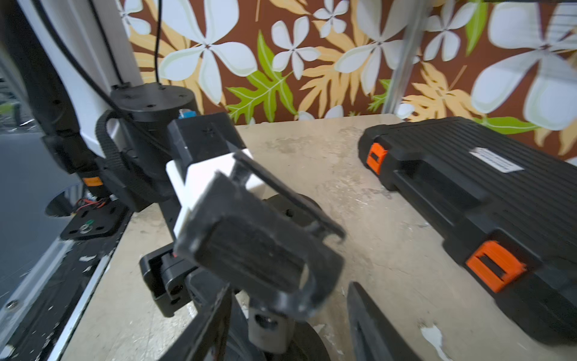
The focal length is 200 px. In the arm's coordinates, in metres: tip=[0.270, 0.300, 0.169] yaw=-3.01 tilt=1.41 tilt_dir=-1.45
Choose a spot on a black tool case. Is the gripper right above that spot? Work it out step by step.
Black tool case: at (493, 193)
Going straight down, the gripper lands at: (285, 335)
Error right in the picture ~ 0.281 m
Error up in the picture ~ 0.167 m
Picture right, in the arm's axes = (cos(yaw), sin(yaw)) = (cos(-3.01), sin(-3.01)) = (-0.991, -0.131)
Picture up, in the arm's axes = (-sin(yaw), cos(yaw)) = (0.131, -0.991)
Move = error right * picture right + error up * picture up = 0.281 * (-0.991, -0.131) + 0.167 * (0.131, -0.991) = (-0.257, -0.202) m
Target = tip + move = (0.270, 0.300) + (-0.257, -0.202) = (0.013, 0.098) m
Length of the move = sqrt((-0.257)**2 + (-0.202)**2) = 0.327 m
Lined up (within 0.02 m)? 0.327 >= 0.02, so no
